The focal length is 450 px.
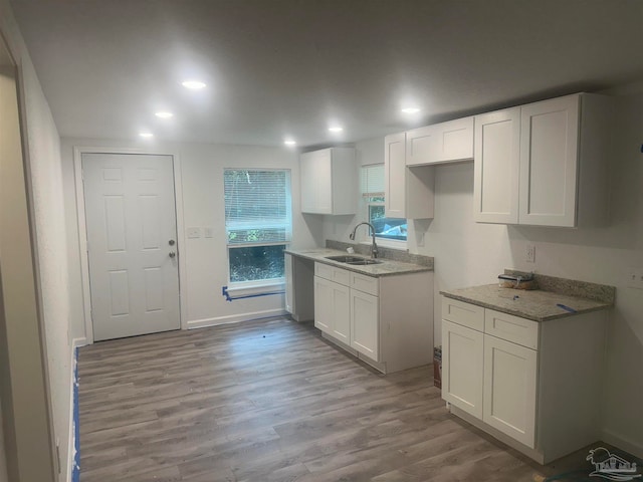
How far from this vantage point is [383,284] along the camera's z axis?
12.6ft

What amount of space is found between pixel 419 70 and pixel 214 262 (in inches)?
151

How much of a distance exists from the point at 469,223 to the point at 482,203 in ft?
1.70

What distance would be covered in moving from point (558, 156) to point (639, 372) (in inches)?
54.1

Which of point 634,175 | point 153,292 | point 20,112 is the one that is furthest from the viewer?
point 153,292

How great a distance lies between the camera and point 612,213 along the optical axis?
2719 millimetres

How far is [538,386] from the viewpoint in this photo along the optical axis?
2.51m

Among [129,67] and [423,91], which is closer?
[129,67]

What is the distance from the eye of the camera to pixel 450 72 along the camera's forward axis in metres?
2.31

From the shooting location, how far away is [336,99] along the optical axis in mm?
2947

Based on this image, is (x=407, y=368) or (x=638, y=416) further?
(x=407, y=368)

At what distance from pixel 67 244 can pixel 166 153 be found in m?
1.43

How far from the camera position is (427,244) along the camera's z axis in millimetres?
4188

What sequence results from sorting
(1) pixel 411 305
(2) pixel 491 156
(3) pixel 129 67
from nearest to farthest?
(3) pixel 129 67, (2) pixel 491 156, (1) pixel 411 305

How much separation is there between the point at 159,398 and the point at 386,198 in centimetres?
263

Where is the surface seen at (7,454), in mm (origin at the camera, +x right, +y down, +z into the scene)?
(-1102, 750, 1562)

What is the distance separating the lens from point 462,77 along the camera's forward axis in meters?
2.42

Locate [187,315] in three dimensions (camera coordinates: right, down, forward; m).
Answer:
(-1.61, 0.90, 5.34)

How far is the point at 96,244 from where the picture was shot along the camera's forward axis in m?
4.86

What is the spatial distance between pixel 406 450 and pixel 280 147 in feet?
13.0

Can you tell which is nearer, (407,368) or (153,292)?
(407,368)

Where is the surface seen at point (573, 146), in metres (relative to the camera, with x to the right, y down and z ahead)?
(1.47, -0.55, 2.59)

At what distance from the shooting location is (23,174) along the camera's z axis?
1619 mm
